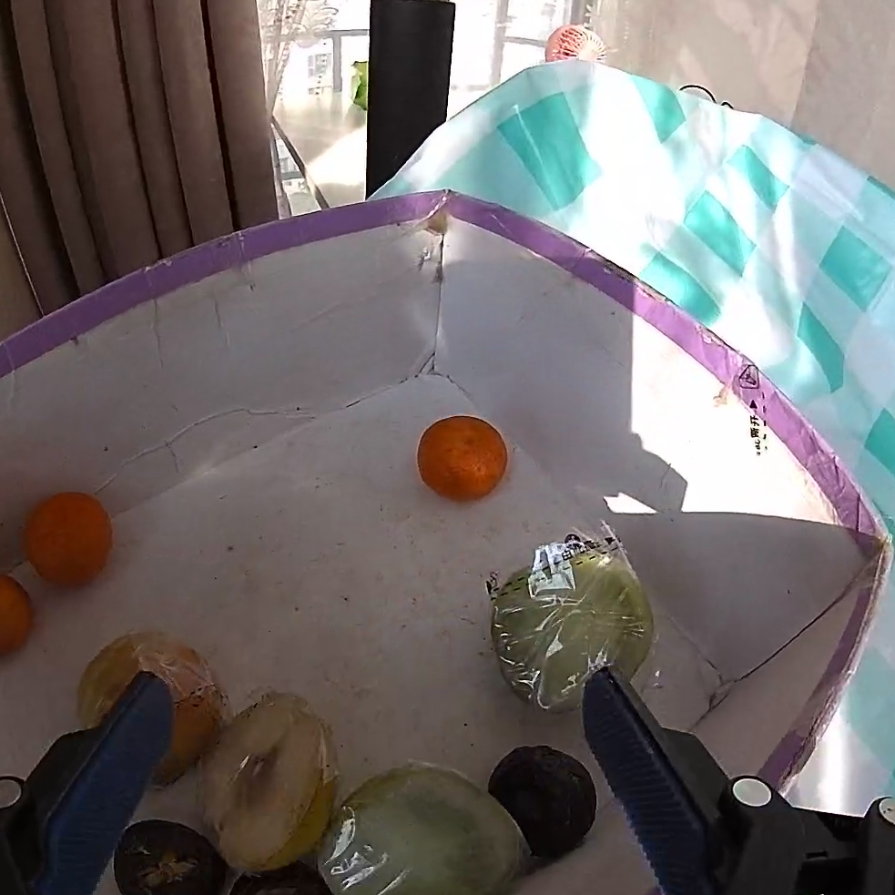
Input: Teleop here, how wide is the orange @ [460, 452] so I can set the jaws? No need to be exact.
Output: 4 cm
Input: Is the plastic-wrapped halved pear @ [268, 780] nearer to the camera than the orange @ [460, 452], or the other way round?
Output: The plastic-wrapped halved pear
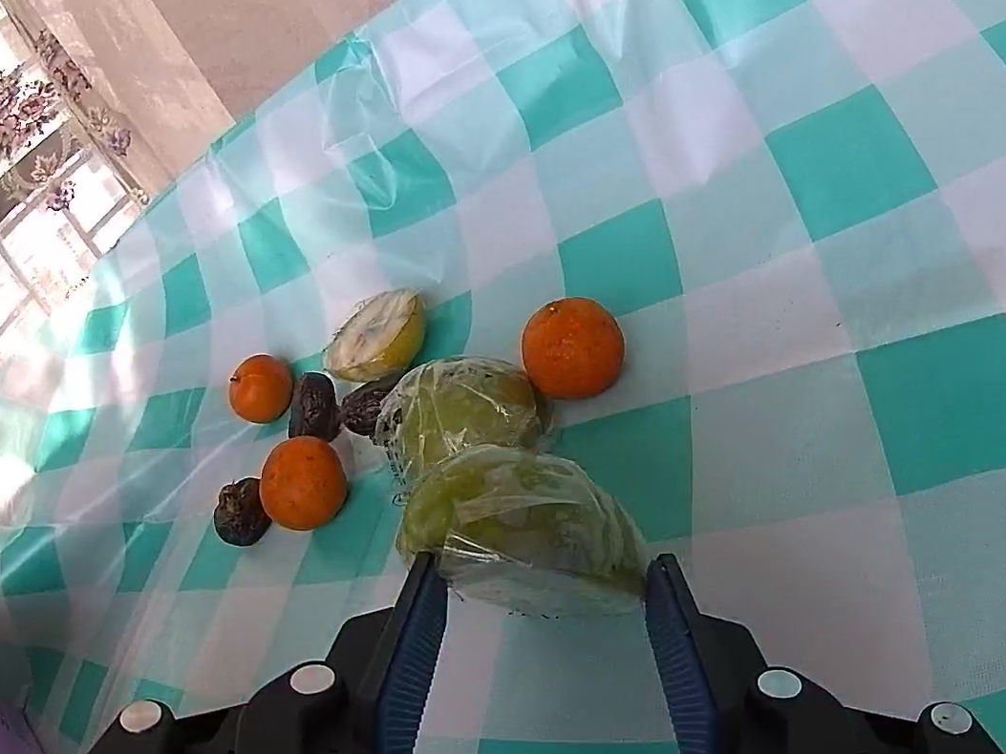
Input: Teleop here, how wide is the orange fruit @ [569, 345] so I can set the jaws? No need to be exact.
Output: 4 cm
